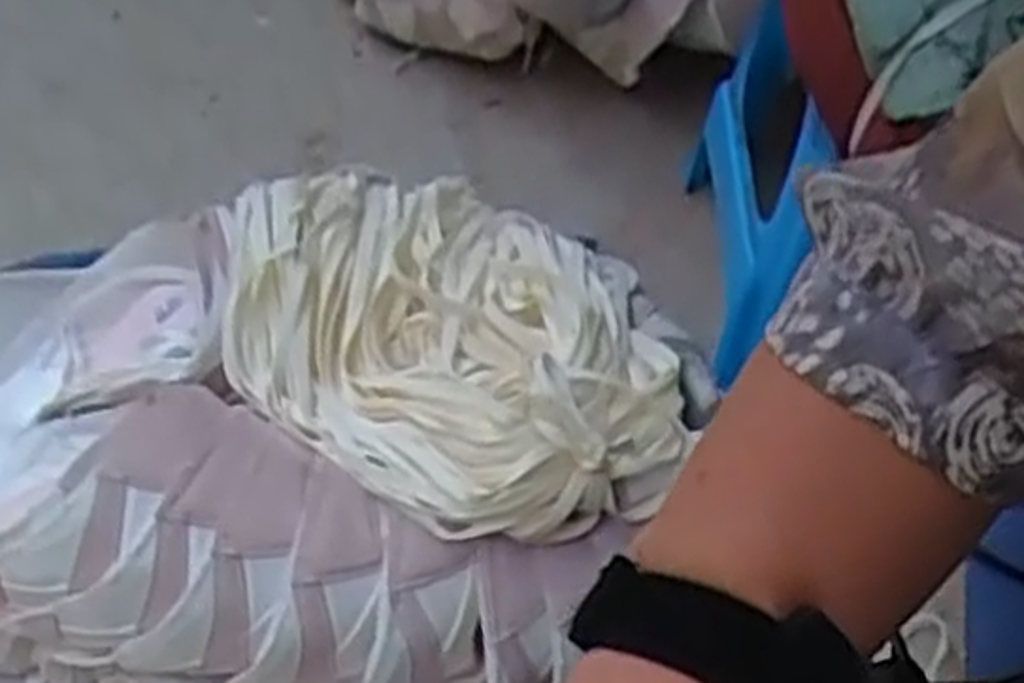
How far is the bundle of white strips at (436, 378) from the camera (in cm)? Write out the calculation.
Edges: (221, 219), (683, 460)
Real size ~ 28.1 cm
Size in pixels = sqrt((683 - 221)**2 + (460 - 219)**2) = 521 px
Focal length ~ 1390 px
Depth = focal length * real size / size in pixels = 1390 * 28.1 / 521 = 75.0 cm
